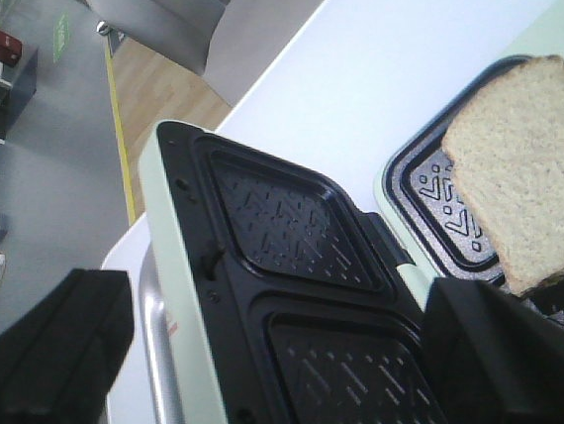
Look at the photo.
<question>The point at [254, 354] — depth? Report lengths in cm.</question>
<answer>I'd estimate 19.8 centimeters.</answer>
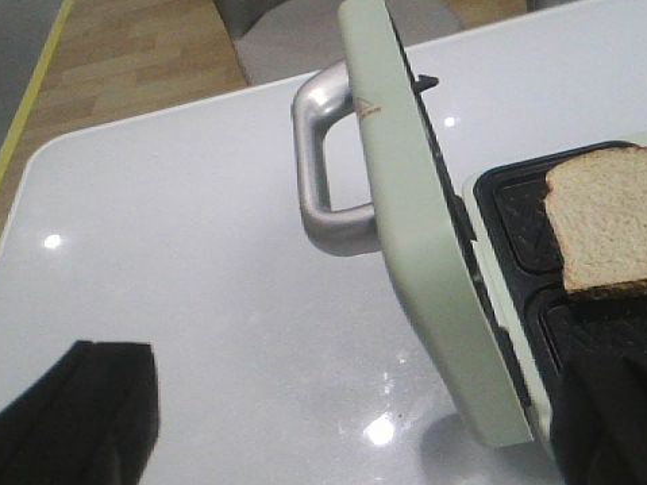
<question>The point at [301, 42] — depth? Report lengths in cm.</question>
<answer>I'd estimate 146.2 centimeters.</answer>
